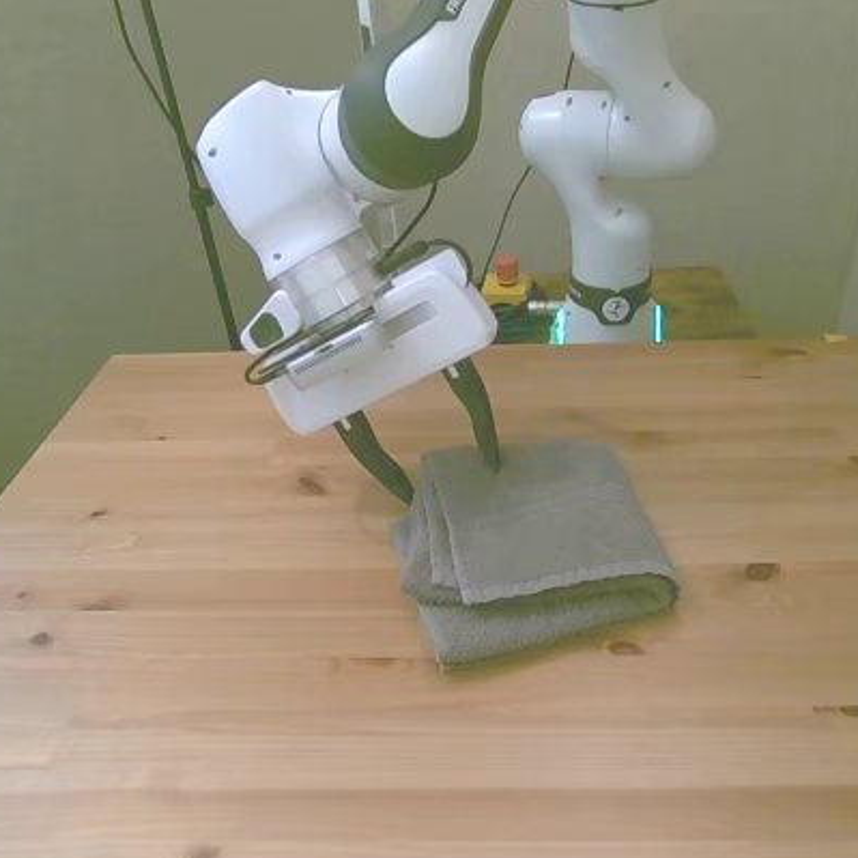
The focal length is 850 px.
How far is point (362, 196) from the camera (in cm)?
66.6
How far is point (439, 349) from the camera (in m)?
0.663
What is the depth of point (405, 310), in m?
0.659
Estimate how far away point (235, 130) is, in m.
0.608
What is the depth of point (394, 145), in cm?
57.6
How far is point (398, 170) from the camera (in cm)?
59.0
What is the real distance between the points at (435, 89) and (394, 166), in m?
0.058
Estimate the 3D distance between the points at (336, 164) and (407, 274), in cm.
9.7
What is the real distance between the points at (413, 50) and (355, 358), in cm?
23.5
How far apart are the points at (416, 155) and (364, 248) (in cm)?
9.8
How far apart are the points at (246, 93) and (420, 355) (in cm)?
22.9
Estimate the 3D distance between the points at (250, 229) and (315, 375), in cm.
12.8
